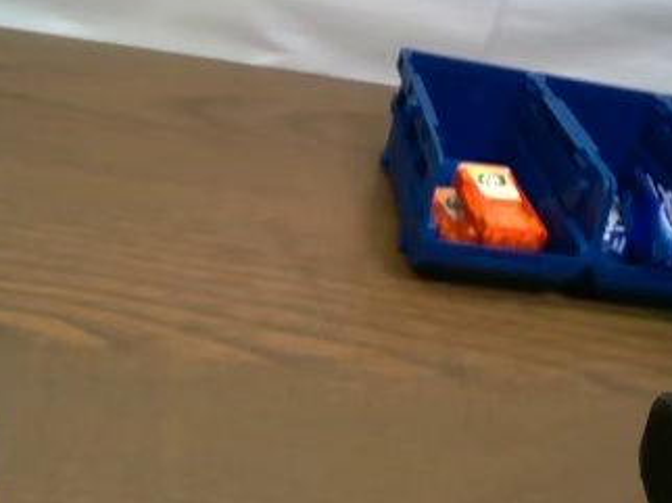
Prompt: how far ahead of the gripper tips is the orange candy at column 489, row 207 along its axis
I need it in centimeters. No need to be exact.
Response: 28 cm

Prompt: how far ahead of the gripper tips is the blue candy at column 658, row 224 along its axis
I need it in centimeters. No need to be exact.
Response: 29 cm

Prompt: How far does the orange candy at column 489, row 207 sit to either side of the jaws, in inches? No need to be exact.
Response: 3 in right

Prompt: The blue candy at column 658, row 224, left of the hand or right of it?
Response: right

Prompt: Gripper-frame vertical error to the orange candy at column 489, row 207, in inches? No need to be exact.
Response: 4 in down

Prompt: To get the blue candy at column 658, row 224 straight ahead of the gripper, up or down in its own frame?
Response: down

